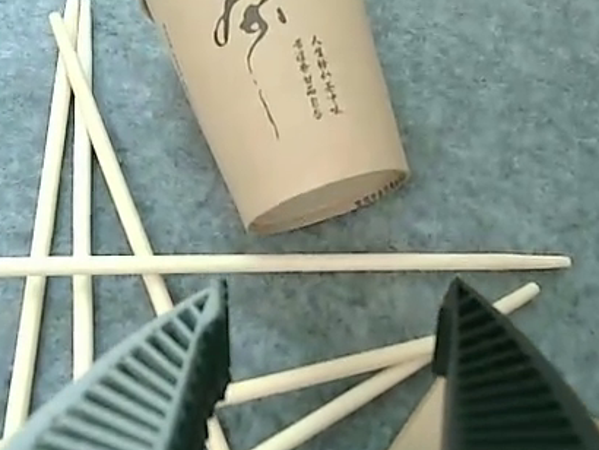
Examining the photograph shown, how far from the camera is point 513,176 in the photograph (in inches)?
8.75

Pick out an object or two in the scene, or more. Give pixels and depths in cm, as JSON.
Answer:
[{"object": "fallen paper cup", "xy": [273, 60], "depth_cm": 15.8}]

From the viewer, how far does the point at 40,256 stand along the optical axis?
17.8cm

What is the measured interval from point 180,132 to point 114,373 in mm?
111

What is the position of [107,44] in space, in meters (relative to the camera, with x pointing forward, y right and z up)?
(0.202, -0.060, 0.056)

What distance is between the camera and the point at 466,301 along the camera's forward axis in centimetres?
12.4

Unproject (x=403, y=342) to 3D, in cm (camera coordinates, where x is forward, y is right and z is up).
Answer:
(19.5, 3.0, -3.4)

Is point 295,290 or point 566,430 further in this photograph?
point 295,290

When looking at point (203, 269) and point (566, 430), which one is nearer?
point (566, 430)

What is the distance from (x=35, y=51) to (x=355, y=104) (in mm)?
103

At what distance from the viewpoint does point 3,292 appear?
18.1 centimetres

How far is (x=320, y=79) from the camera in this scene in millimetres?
159

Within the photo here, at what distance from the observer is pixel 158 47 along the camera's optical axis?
207 mm

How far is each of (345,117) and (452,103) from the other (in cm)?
7.9

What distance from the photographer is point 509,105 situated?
0.750 ft

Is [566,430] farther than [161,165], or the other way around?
[161,165]

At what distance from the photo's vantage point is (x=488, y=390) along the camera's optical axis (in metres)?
0.099

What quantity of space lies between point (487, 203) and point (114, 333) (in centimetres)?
12.3
